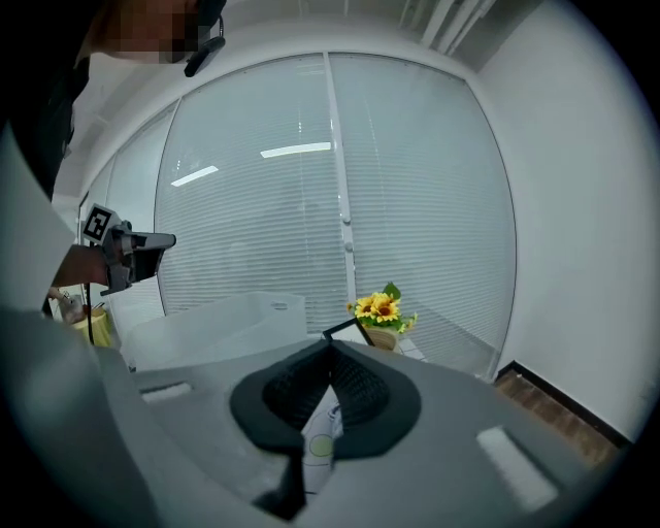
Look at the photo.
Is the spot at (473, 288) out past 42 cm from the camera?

Yes.

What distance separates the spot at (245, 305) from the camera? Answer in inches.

Roughly 16.9 in.

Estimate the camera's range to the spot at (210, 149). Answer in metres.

Roughly 0.592 m.

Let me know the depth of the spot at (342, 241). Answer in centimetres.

Roughly 63.5 cm.

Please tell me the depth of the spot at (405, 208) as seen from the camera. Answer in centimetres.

Roughly 62.1 cm.

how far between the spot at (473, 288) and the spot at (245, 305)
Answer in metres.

Roughly 1.040 m.

